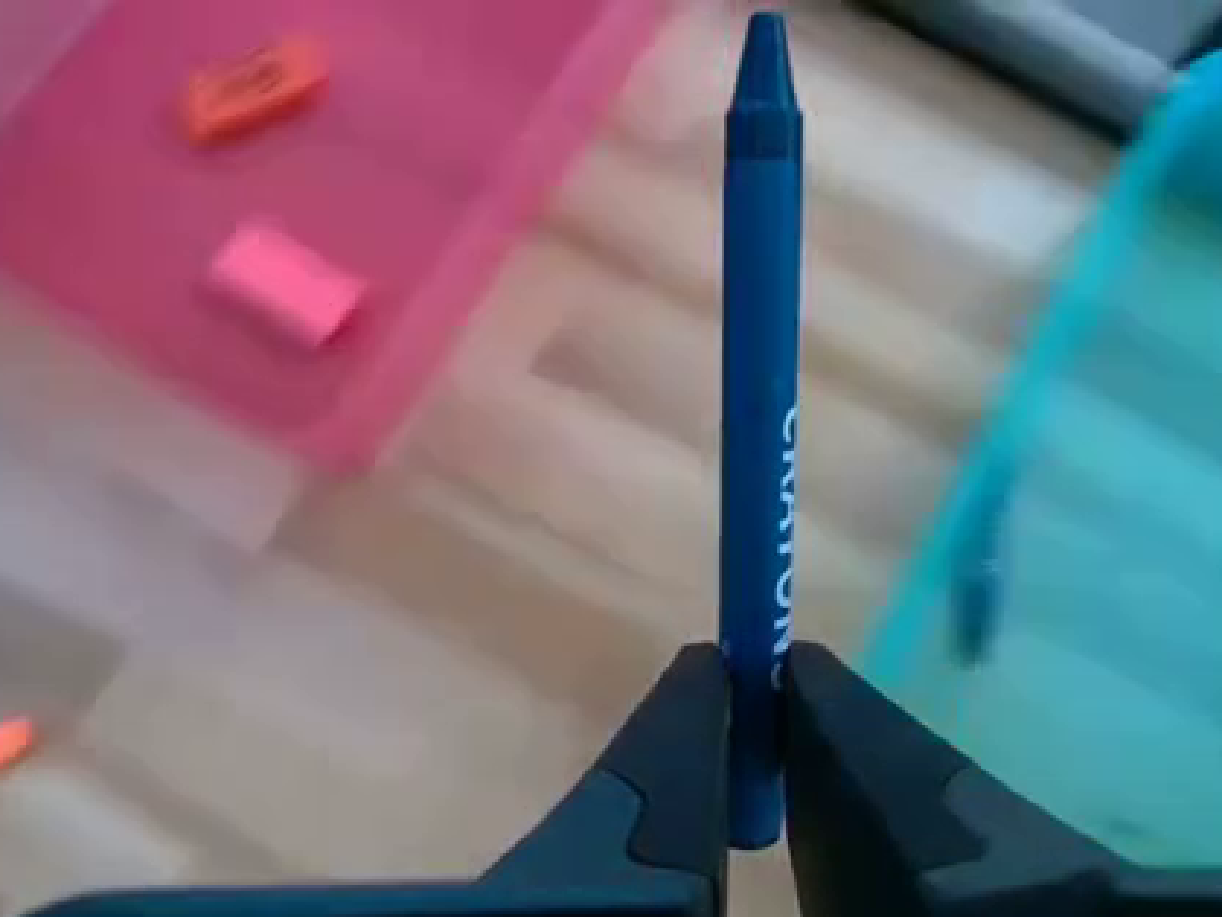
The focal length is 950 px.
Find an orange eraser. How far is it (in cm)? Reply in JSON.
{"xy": [242, 91], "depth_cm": 32.0}
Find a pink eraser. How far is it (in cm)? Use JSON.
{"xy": [269, 272], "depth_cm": 30.8}
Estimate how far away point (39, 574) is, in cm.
28.9
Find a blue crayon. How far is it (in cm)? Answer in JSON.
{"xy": [760, 117], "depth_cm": 8.9}
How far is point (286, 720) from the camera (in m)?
0.288
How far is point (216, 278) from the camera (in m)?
0.307
